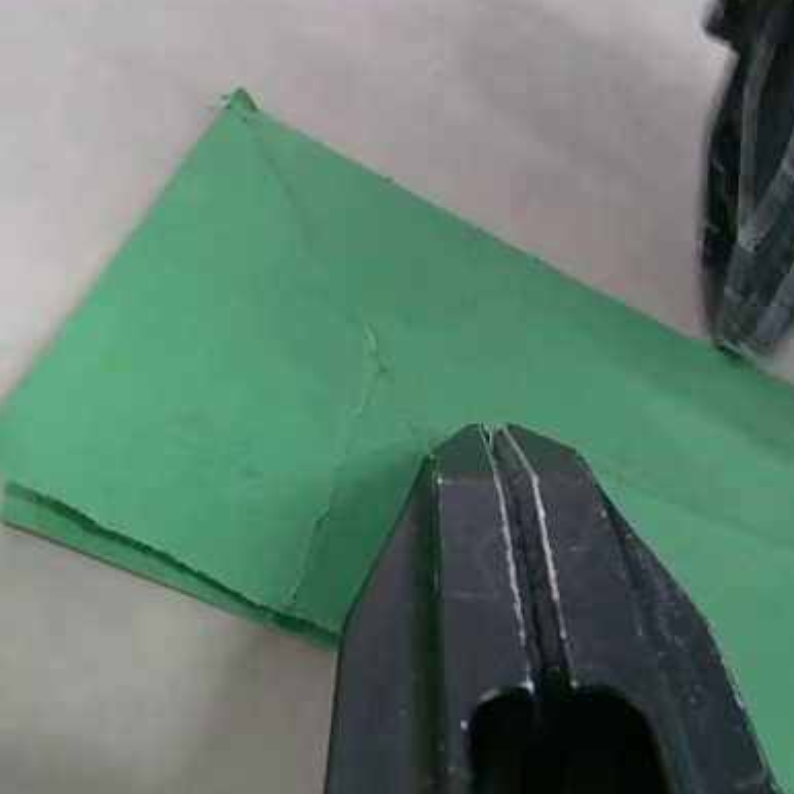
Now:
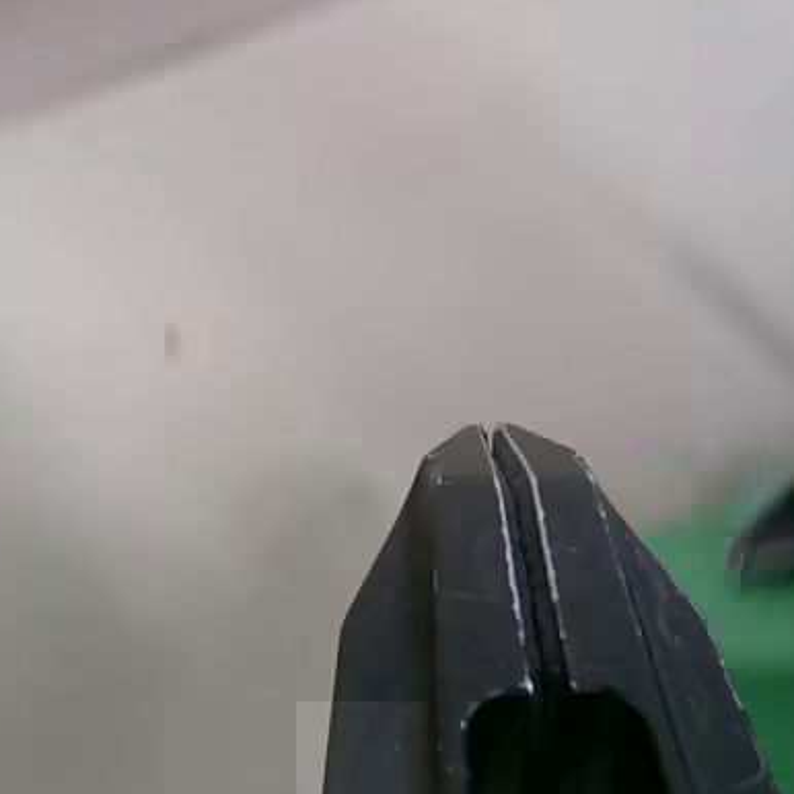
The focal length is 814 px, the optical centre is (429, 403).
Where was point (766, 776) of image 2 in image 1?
on the gripper
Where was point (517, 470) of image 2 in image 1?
on the gripper
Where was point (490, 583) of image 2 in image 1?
on the gripper
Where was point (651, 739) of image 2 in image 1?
on the gripper
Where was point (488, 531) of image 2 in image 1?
on the gripper
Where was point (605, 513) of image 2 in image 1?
on the gripper
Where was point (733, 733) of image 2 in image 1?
on the gripper
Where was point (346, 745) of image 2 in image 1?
on the gripper
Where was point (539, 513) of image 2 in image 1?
on the gripper
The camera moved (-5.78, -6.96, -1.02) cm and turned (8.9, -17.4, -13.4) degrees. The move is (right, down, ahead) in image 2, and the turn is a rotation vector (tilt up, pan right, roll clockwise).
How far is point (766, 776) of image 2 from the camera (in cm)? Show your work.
In image 1: it moves with the camera, so can't triangulate
Estimated depth ≈ 5.8 cm
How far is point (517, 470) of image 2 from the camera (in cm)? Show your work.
In image 1: it moves with the camera, so can't triangulate
Estimated depth ≈ 7.8 cm
